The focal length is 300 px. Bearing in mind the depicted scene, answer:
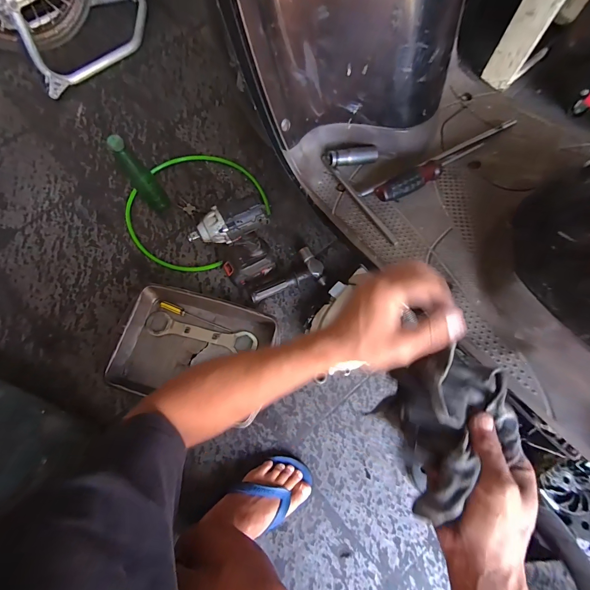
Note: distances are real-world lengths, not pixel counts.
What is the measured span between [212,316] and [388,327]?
0.514 metres

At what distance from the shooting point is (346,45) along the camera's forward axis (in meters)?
0.394

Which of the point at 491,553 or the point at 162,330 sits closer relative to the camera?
the point at 491,553

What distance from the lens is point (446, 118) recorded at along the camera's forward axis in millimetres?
532

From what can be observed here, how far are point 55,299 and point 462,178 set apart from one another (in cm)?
90.5

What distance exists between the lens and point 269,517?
0.528 meters

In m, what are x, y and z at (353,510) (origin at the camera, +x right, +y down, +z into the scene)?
(0.114, 0.425, 0.580)

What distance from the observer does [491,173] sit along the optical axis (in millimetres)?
479

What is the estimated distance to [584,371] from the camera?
29.8 centimetres

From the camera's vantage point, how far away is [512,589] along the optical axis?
22.8cm

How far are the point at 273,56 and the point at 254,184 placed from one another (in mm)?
432

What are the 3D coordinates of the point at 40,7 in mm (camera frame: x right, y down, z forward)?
(-747, -840, 896)

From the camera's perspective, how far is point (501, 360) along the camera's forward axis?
0.344 m

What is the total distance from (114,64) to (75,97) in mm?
170

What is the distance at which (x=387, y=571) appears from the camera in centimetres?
54.9

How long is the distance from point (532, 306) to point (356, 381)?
39.6cm

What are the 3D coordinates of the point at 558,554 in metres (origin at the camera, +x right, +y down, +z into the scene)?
(0.459, 0.455, 0.527)

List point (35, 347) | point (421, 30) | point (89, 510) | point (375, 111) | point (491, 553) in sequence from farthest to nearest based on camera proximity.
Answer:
point (35, 347) > point (375, 111) > point (421, 30) > point (491, 553) > point (89, 510)

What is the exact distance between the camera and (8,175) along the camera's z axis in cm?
83.1

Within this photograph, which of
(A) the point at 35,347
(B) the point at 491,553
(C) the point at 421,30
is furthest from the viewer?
(A) the point at 35,347

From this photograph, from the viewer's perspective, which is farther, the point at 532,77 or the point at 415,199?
the point at 532,77

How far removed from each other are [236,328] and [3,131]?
0.931 metres

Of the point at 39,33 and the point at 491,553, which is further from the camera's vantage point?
the point at 39,33
